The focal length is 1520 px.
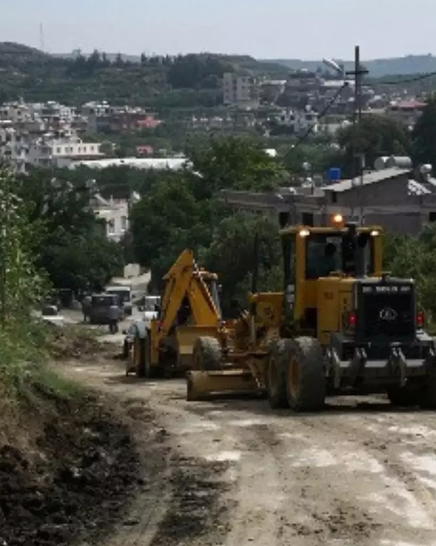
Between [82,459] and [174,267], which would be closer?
[82,459]

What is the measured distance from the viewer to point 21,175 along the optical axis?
50315 mm

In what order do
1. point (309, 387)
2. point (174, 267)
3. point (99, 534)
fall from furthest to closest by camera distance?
point (174, 267), point (309, 387), point (99, 534)

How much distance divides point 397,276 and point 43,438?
14781mm

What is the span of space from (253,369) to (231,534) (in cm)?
1276

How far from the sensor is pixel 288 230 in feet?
81.0

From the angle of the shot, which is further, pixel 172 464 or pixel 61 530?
pixel 172 464

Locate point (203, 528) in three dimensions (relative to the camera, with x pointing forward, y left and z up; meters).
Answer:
(13.02, 0.12, -2.19)

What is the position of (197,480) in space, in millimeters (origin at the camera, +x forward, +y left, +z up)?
(15732, 210, -2145)

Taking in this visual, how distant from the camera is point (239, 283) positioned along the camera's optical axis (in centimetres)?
5775

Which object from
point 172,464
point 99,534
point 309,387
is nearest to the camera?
point 99,534

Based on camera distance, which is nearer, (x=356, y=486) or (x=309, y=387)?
(x=356, y=486)

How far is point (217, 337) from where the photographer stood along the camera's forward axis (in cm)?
2965

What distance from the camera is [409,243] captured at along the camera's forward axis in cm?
3818

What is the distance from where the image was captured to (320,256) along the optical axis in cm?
2435

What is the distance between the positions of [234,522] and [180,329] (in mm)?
18269

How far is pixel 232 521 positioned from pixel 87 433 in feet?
23.5

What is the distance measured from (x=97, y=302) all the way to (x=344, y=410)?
4501 cm

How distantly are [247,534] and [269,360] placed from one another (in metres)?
11.1

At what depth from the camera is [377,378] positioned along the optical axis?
2184 centimetres

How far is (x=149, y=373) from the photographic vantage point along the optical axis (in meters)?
32.8

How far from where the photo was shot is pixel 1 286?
26.0 meters

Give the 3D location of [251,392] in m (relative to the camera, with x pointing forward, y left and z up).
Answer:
(25.76, -0.56, -2.02)
